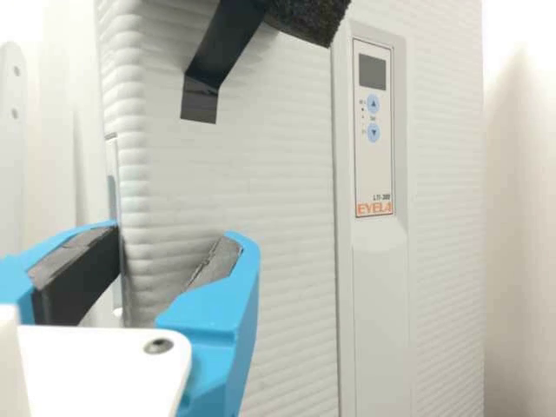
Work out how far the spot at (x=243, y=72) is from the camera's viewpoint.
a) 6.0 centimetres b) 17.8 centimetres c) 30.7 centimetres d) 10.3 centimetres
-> b) 17.8 centimetres
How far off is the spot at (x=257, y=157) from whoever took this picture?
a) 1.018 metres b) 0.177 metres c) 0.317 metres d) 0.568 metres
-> b) 0.177 metres
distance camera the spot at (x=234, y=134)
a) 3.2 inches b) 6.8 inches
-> b) 6.8 inches
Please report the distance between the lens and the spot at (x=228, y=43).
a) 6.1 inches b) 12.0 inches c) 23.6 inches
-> a) 6.1 inches
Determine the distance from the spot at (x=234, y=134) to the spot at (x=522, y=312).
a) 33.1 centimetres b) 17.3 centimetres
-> a) 33.1 centimetres
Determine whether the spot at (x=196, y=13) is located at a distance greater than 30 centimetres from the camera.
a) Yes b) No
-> b) No
